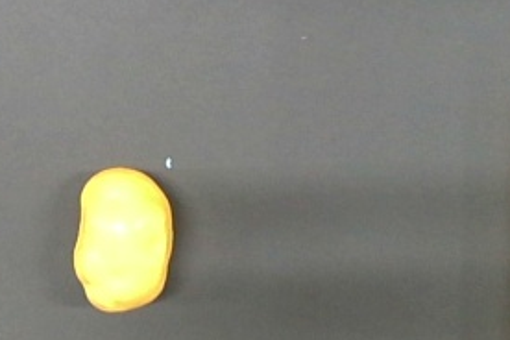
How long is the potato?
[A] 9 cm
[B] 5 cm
A
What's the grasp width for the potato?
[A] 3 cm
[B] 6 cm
B
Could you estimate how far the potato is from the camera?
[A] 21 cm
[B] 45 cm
B
